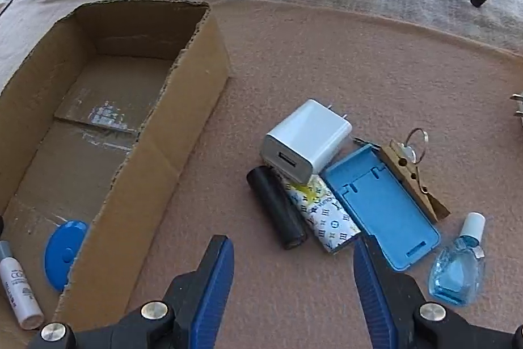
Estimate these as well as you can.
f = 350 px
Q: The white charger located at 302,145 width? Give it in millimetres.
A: It measures about 36 mm.
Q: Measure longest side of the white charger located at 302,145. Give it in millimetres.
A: 50 mm.
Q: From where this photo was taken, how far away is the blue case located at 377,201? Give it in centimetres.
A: I'd estimate 20.4 cm.
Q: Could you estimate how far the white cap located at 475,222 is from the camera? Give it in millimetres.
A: It's roughly 183 mm from the lens.
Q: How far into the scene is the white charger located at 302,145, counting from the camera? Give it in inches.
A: Roughly 7.6 in from the viewpoint.
